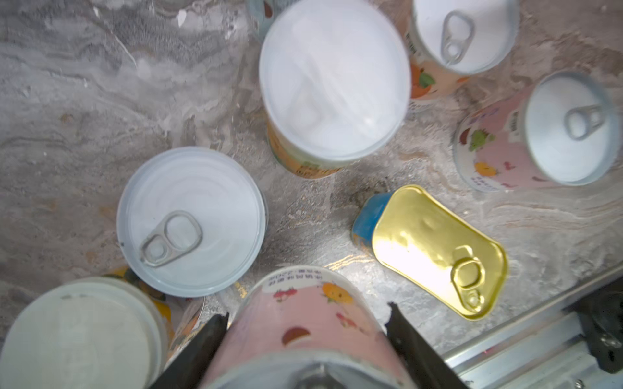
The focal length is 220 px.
the can near 543,138 → the gold-topped tin near 427,245 length: 4 inches
sensor-to-gold-topped tin near 427,245 distance: 6 inches
the gold-topped tin near 427,245 grasp width: 2 inches
the gold-topped tin near 427,245 max extent: 4 inches
